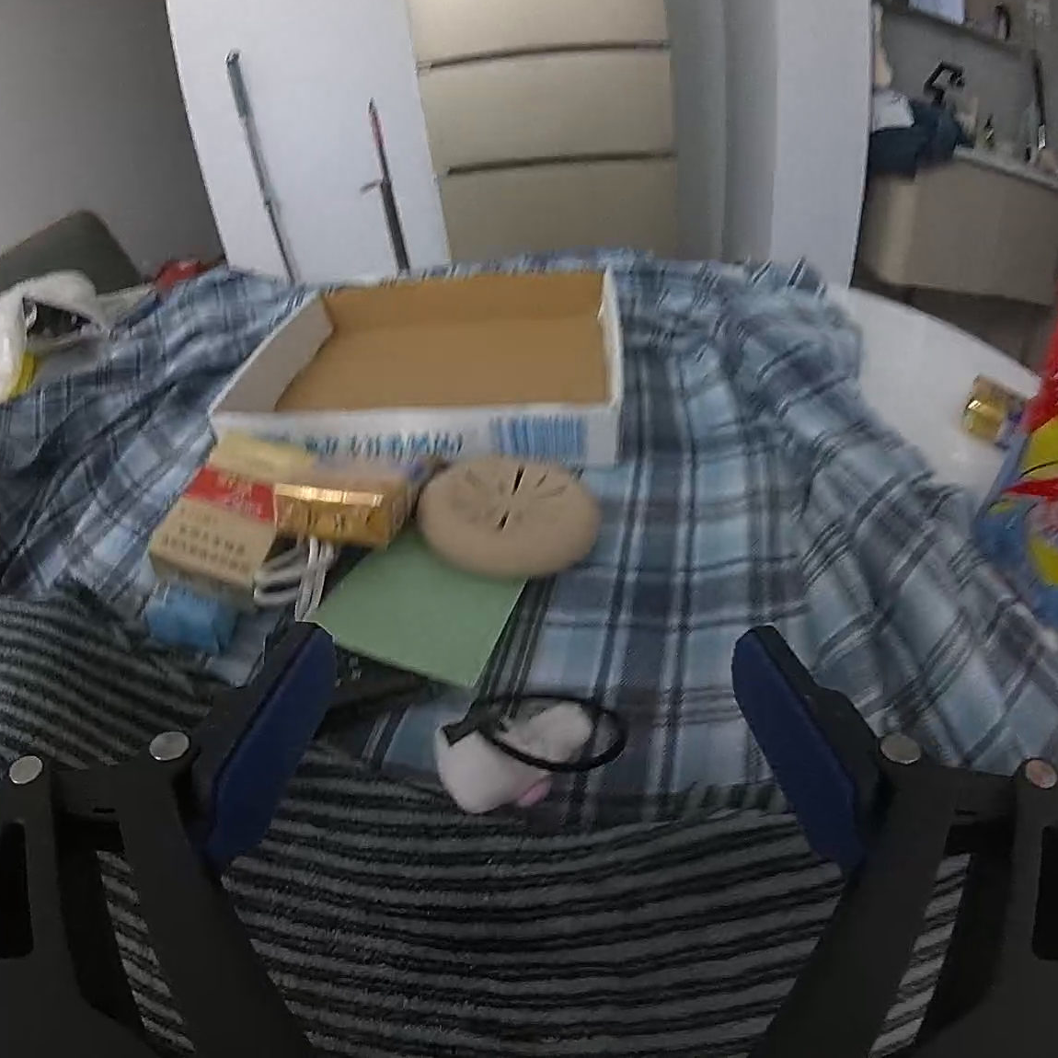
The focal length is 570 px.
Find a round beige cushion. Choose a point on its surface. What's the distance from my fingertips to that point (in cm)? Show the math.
Where the fingertips would meet: at (533, 632), depth ≈ 12.9 cm
Round beige cushion: at (497, 515), depth ≈ 24.0 cm
Forward = object depth − fingertip depth = 24.0 − 12.9 = 11.1 cm
Right of the fingertips ≈ -1.4 cm
Down from the fingertips ≈ -2.0 cm
Straight-line distance = √(forward² + right² + down²) = √(11.1² + (-1.4)² + (-2.0)²) = 11.4 cm
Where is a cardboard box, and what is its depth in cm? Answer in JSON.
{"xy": [482, 362], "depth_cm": 38.8}
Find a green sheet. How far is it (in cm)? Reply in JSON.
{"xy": [410, 611], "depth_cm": 20.9}
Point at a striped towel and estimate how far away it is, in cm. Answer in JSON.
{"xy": [405, 923], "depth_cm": 12.0}
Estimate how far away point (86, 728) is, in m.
0.159
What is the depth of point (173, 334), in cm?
47.1
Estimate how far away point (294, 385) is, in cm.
39.2
